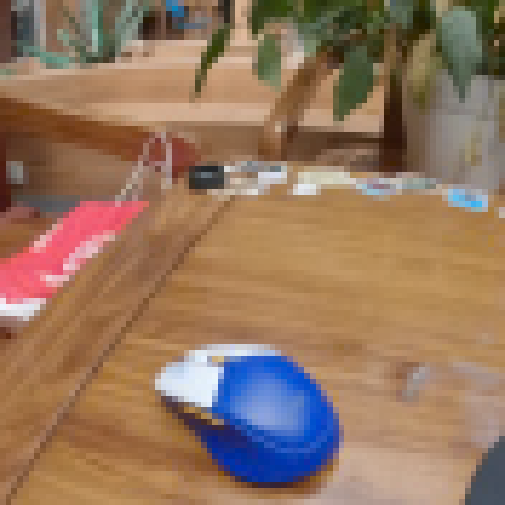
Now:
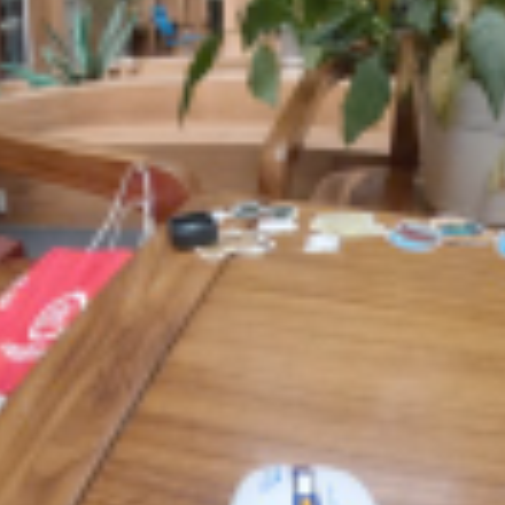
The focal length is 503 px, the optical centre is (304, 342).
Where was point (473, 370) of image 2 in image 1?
[406, 270]
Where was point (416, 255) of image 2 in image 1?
[377, 200]
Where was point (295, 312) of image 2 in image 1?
[280, 232]
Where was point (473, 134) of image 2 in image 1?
[450, 116]
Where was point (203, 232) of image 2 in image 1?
[214, 179]
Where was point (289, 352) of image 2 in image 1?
[273, 254]
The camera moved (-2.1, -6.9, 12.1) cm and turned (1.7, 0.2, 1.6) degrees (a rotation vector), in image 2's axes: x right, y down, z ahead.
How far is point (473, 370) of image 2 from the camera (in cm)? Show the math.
Same point in image 1: (406, 270)
Lens distortion: too large to triangulate
Estimated depth ≈ 29.9 cm
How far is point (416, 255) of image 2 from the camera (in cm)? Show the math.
Same point in image 1: (377, 200)
Lens distortion: too large to triangulate
Estimated depth ≈ 41.5 cm
